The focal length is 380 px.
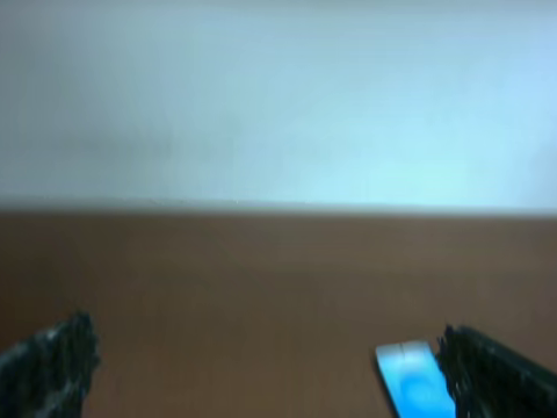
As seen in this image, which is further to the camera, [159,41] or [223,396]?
[159,41]

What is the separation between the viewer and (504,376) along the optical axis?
0.077m

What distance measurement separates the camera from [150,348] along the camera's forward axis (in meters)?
0.482

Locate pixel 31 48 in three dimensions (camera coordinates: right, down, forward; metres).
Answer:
(-0.363, -0.237, 0.546)

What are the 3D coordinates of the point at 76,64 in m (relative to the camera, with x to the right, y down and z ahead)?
(-0.306, -0.218, 0.562)

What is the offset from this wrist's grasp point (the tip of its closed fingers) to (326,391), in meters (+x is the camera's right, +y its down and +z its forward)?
(0.059, 0.182, 0.349)

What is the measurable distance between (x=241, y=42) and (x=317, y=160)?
231 mm

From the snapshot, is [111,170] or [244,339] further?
[111,170]

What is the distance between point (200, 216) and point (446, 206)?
0.471 metres

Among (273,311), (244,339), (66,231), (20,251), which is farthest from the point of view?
(66,231)

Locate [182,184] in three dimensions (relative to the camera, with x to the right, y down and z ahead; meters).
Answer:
(-0.175, -0.046, 0.688)

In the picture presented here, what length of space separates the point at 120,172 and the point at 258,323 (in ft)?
1.224

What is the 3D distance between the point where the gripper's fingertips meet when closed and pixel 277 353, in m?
0.416

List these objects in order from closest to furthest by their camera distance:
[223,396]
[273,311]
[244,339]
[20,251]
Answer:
[223,396]
[244,339]
[273,311]
[20,251]

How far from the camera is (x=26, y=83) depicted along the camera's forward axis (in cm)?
57.5

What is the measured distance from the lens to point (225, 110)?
1.999ft

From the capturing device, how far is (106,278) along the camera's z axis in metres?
0.575

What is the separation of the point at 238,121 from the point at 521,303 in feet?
1.697

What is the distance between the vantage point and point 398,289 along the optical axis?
22.59 inches

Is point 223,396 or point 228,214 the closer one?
point 223,396

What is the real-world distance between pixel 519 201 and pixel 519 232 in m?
0.071

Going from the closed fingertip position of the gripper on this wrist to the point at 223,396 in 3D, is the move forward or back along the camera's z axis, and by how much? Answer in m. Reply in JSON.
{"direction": "forward", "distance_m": 0.340}

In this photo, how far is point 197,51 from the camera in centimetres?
55.6

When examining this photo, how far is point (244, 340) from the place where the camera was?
1.625ft

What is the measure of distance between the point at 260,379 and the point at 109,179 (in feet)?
1.467

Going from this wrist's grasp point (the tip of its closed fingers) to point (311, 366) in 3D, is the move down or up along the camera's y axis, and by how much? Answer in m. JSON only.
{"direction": "down", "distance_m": 0.162}

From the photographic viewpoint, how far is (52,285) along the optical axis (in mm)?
560
